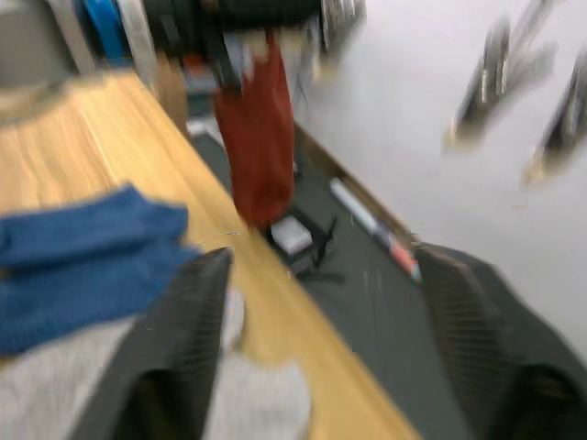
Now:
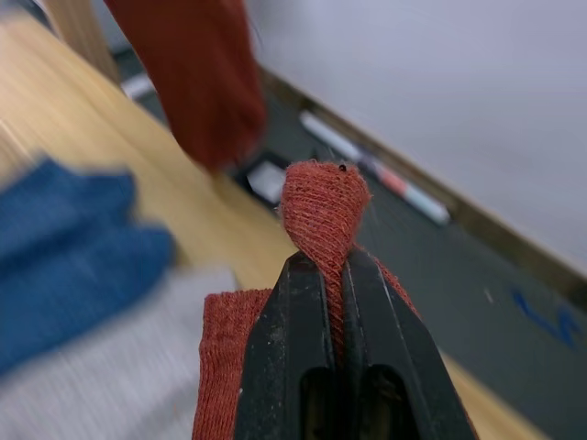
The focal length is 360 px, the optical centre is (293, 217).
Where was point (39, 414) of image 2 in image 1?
[96, 360]
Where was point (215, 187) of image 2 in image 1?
[243, 233]
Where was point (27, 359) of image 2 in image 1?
[93, 323]
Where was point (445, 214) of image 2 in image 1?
hidden
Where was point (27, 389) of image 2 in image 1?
[91, 341]
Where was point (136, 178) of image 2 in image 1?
[189, 214]
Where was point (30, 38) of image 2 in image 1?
[132, 92]
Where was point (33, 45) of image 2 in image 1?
[133, 98]
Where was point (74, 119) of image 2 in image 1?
[152, 161]
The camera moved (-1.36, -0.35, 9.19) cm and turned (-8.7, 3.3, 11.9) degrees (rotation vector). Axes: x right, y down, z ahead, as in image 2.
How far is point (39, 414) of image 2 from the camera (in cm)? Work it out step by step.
In image 1: (96, 360)
Lens distortion: small
Without the rotation = (96, 360) rotated by (8.7, -3.3, -11.9) degrees = (108, 341)
Disparity in y = 341 - 414 = -73 px
Pixels from centre = 341 - 217 = 124 px
Depth = (focal length * move down - pixels from centre * move ahead) / disparity = (360 * (-0.35) - 124 * 9.19) / (-73) = (-126 - 1139.56) / (-73) = -1265.56 / (-73) = 17.3 cm
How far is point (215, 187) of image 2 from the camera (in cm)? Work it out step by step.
In image 1: (243, 233)
Lens distortion: small
Without the rotation = (243, 233) rotated by (8.7, -3.3, -11.9) degrees = (220, 191)
Disparity in x = 220 - 215 = 5 px, too small to triangulate
Depth: about 28.9 cm
